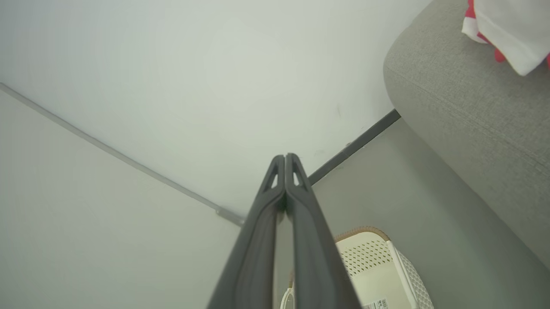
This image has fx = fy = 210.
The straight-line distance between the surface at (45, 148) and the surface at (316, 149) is 1014 millimetres.
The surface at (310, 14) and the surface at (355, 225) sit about 657 millimetres from each other.
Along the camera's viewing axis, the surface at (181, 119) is 827 millimetres out.
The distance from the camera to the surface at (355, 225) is 677 millimetres.
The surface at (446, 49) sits 278 millimetres from the camera.
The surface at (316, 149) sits 890 millimetres from the camera.
